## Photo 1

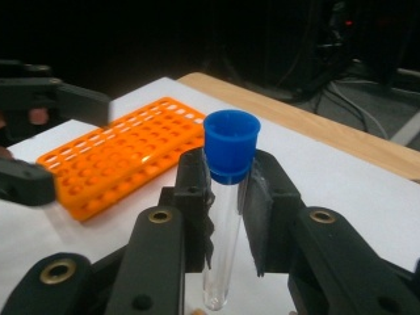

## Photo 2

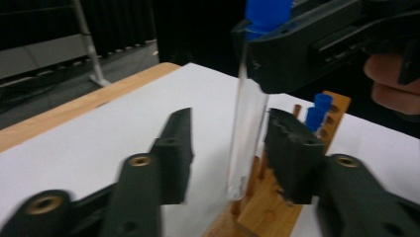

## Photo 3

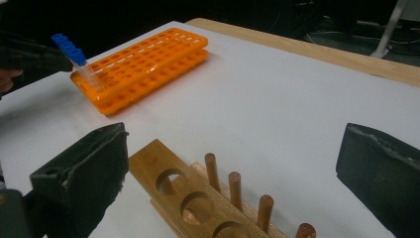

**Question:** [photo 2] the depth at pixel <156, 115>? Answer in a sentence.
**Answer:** Pixel <156, 115> sits 39 centimetres from the camera.

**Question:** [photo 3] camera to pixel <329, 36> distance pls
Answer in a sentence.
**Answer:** Pixel <329, 36> lies at roughly 178 centimetres from the camera.

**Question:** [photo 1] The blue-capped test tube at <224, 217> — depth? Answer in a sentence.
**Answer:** In camera coordinates, the blue-capped test tube at <224, 217> has a depth of 8 centimetres.

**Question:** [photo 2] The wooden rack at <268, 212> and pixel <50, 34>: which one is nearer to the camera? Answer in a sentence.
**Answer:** Comparing how far the wooden rack at <268, 212> and pixel <50, 34> are from the camera, the nearer is the wooden rack at <268, 212>.

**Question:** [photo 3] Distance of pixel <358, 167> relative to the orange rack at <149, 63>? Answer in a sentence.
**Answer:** The straight-line distance between the orange rack at <149, 63> and pixel <358, 167> is 37 centimetres.

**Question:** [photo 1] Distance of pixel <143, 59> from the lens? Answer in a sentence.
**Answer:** The camera is separated from pixel <143, 59> by 138 centimetres.

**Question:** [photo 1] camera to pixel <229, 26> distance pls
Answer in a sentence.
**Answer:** In camera coordinates, pixel <229, 26> has a depth of 159 centimetres.

